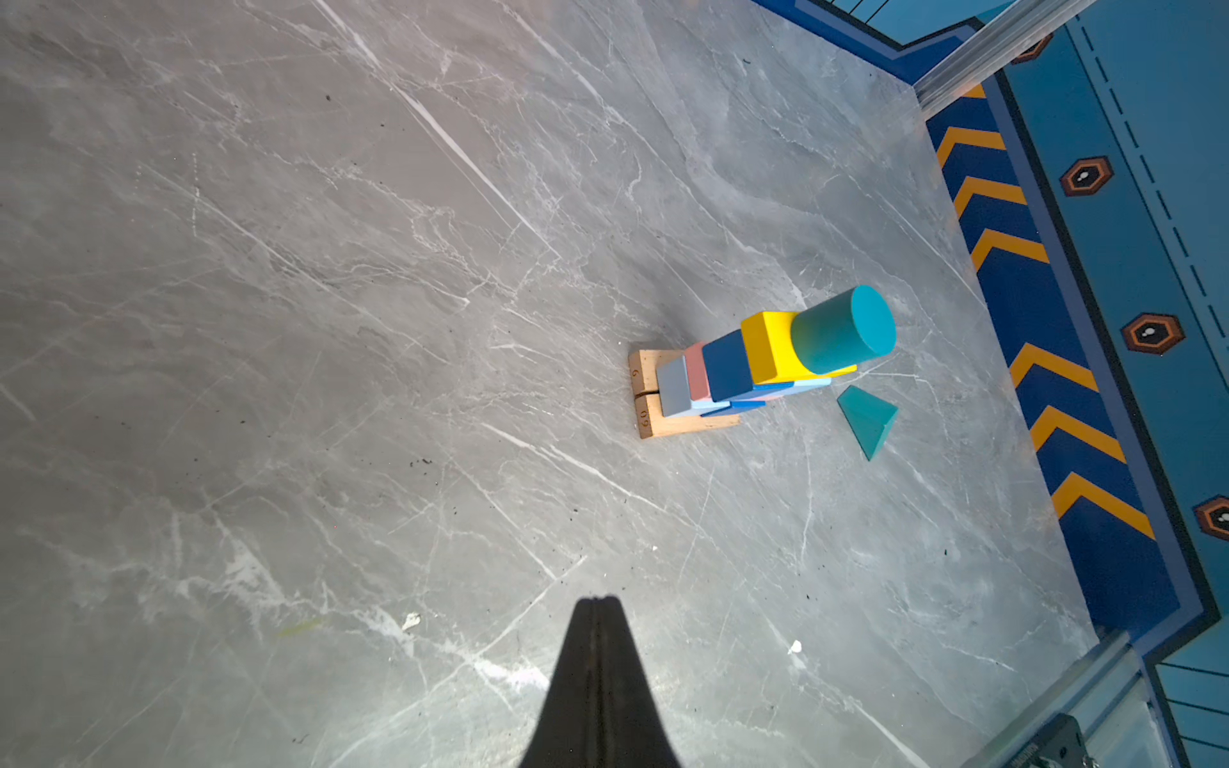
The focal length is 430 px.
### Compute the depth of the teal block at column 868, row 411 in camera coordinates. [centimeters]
36 cm

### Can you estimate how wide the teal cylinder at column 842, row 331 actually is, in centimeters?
3 cm

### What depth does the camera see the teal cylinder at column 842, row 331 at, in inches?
7 in

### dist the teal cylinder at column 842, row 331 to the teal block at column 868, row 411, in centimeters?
22 cm

